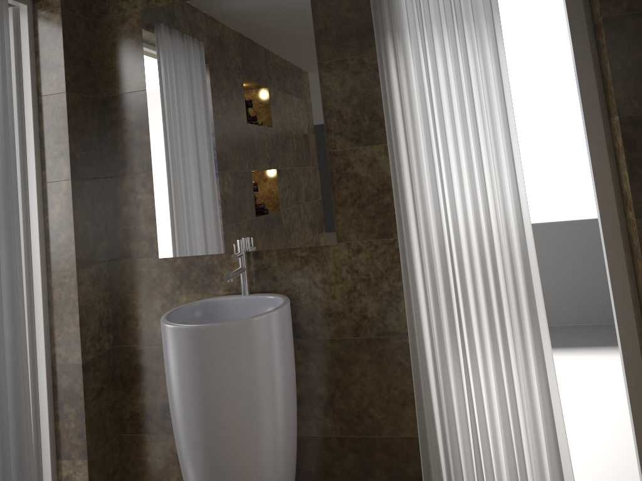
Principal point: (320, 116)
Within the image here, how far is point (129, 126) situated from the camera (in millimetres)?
2360

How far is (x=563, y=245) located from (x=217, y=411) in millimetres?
3391

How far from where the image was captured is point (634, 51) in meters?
1.90

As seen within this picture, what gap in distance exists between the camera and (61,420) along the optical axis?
2.10 m

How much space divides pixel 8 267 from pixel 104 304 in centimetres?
59

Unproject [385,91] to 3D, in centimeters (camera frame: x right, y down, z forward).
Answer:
(24, -9, 206)

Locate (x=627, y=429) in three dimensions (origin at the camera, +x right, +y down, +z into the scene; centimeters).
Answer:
(147, 150, 260)

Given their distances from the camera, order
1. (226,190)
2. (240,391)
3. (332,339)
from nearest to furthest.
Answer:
(240,391) < (332,339) < (226,190)

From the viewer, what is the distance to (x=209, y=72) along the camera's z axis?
2.28m

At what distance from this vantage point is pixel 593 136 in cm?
200

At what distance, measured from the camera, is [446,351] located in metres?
1.96

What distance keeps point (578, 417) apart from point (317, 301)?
1.69 metres

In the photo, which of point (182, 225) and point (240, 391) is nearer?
point (240, 391)

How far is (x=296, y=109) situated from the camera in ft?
7.12

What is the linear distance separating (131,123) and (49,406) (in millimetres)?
1144

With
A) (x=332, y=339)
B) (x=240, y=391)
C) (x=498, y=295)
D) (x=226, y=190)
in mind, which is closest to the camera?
(x=240, y=391)

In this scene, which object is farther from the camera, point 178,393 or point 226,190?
point 226,190

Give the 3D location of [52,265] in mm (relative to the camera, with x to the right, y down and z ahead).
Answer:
(-1072, 597, 2167)

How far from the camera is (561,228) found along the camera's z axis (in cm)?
427

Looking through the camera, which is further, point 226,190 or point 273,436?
point 226,190

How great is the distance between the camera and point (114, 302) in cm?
231

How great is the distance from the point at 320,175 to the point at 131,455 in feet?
4.62

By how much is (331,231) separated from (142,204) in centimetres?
84
